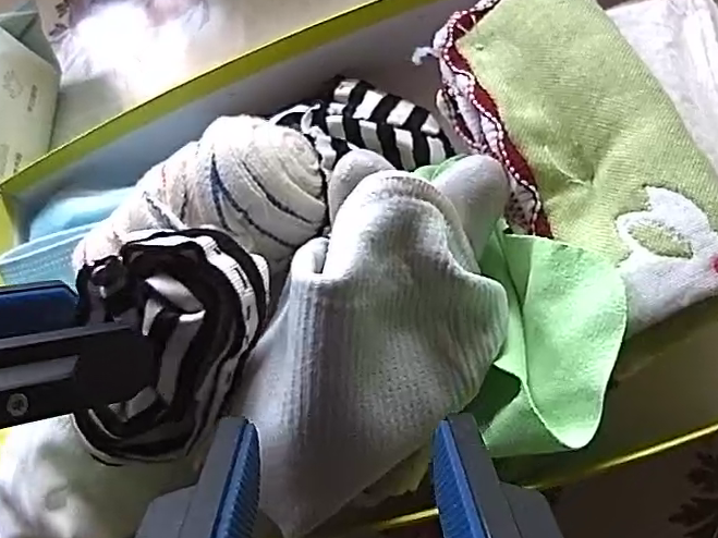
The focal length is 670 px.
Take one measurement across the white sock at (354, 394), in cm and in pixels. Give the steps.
True size ≈ 10.3 cm
Opposite edges: (289, 537), (463, 159)
Size in the image = √((463 - 289)² + (537 - 159)²) = 416 px
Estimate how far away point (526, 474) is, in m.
0.15
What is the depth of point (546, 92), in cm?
17.0
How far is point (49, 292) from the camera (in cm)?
16.4
